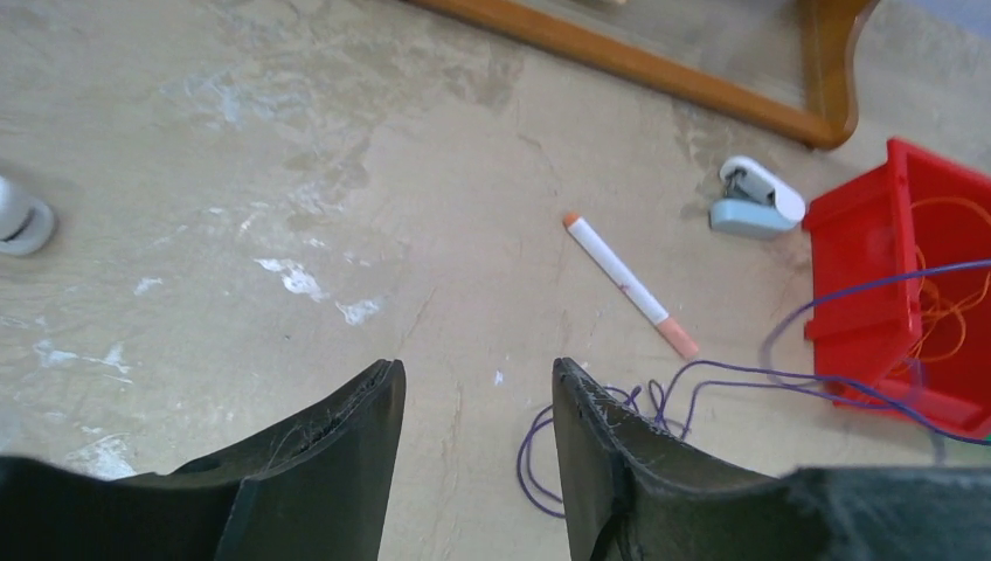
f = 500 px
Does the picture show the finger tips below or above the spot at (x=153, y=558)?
above
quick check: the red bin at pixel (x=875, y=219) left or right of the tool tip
right
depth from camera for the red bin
33.9 cm
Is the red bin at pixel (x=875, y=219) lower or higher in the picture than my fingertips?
higher
